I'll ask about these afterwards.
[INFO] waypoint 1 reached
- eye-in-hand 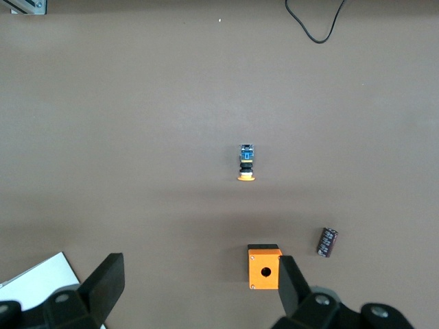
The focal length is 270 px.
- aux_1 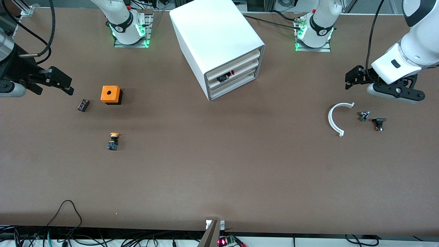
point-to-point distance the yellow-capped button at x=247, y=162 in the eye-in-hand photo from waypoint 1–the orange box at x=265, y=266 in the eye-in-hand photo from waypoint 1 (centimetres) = 22.9
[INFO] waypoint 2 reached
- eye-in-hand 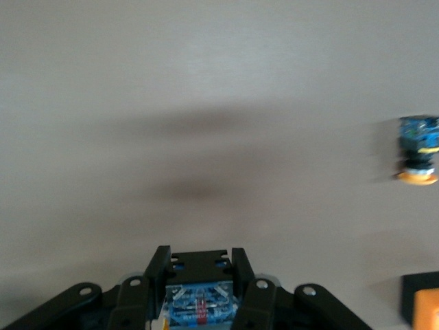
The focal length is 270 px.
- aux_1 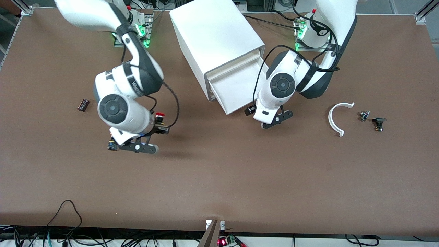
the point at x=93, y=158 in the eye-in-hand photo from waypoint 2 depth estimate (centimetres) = 33.6
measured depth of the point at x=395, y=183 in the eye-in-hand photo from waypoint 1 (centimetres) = 60.8
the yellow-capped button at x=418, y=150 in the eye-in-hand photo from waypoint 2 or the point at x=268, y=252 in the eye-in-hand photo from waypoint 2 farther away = point at x=268, y=252 in the eye-in-hand photo from waypoint 2
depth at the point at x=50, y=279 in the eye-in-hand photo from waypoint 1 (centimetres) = 57.7
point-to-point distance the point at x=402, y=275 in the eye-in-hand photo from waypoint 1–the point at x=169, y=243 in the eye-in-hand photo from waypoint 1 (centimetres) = 56.3
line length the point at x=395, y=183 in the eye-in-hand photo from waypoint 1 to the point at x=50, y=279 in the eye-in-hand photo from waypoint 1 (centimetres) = 80.5
